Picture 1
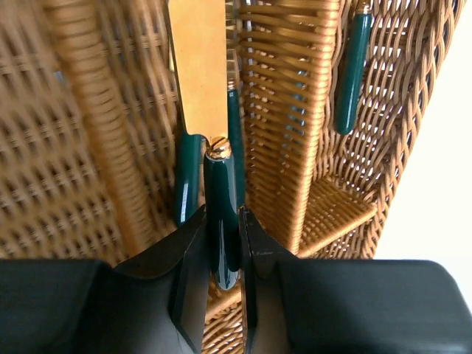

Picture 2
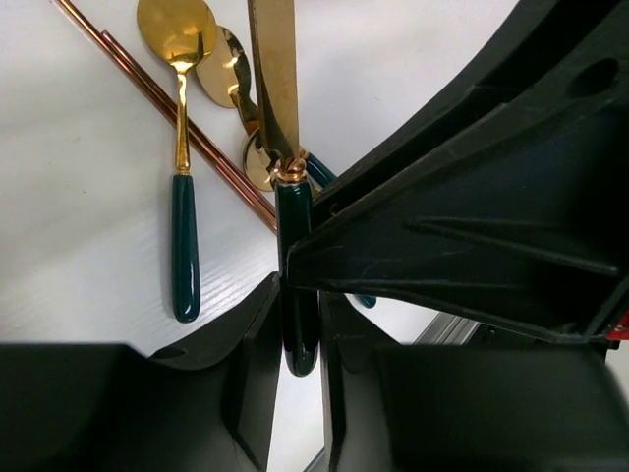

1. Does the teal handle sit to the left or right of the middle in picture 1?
right
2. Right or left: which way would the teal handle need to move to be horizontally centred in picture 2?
right
